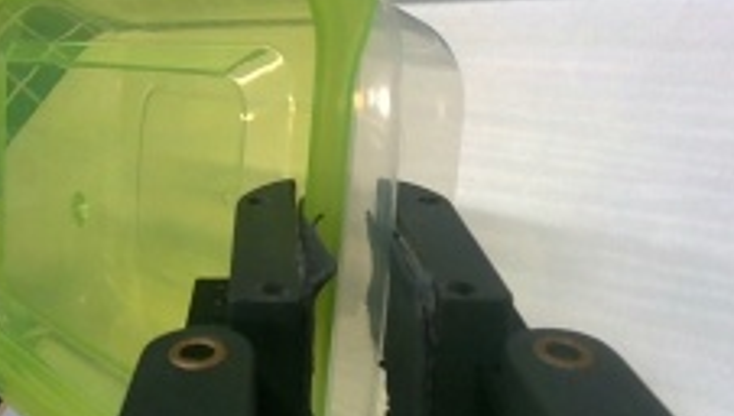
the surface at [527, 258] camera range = 380mm
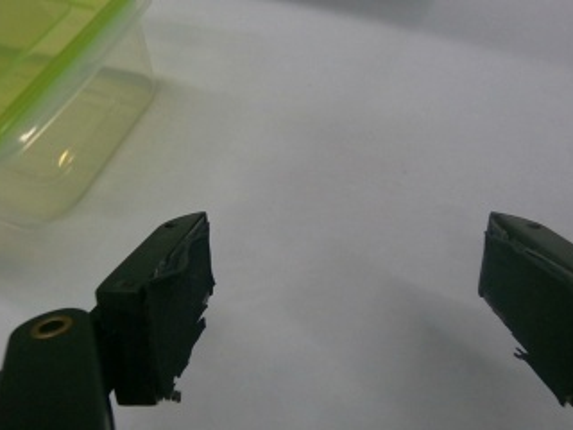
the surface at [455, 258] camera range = 132mm
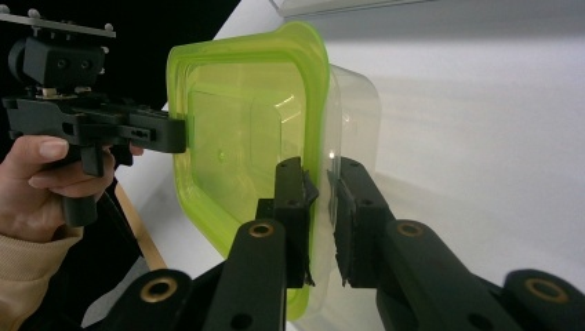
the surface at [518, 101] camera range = 157mm
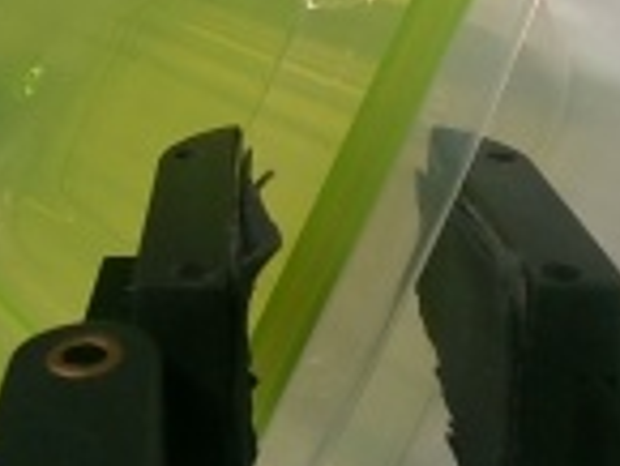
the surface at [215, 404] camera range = 73mm
